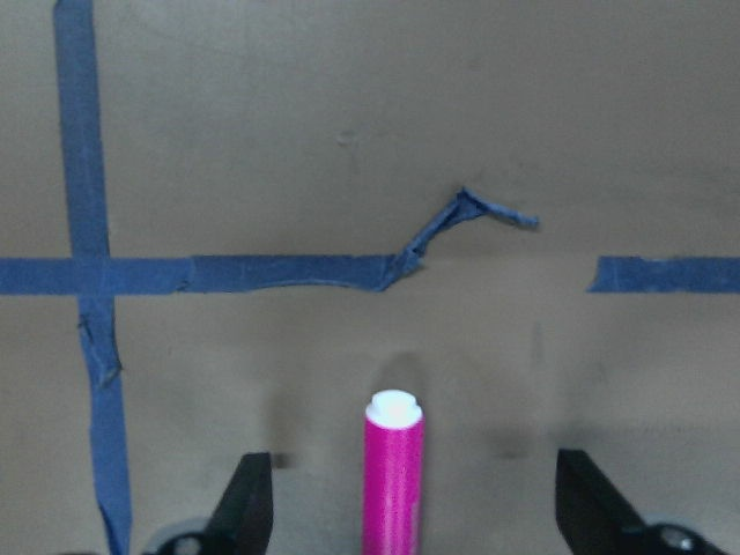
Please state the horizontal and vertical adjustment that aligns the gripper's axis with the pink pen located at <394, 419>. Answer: Left by 0.006 meters; up by 0.024 meters
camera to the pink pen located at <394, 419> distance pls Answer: Approx. 0.140 meters
